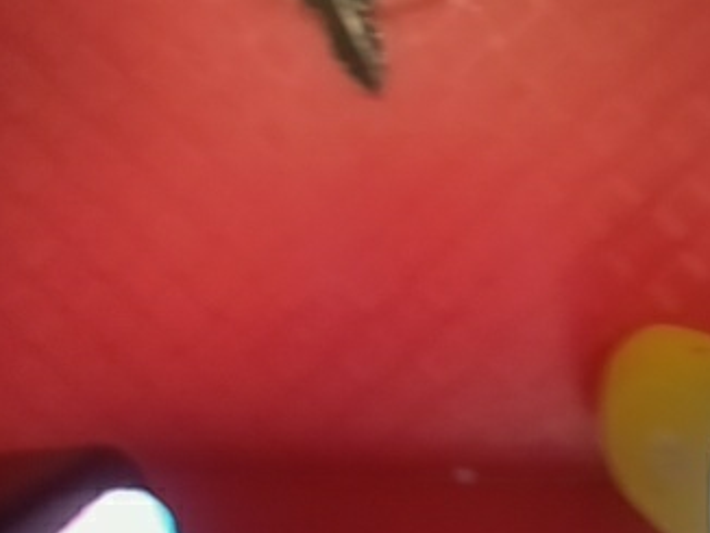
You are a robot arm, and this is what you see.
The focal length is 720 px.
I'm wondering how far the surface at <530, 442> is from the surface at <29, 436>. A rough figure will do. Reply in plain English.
Best guess: 76 mm.

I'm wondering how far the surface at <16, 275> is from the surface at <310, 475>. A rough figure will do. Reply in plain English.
Best guess: 52 mm.

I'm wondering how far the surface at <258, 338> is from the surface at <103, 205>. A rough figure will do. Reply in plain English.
Best guess: 29 mm.

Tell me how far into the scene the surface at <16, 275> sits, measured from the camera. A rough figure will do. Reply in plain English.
Its depth is about 107 mm.

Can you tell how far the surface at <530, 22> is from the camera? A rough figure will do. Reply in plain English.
It's roughly 94 mm from the lens.

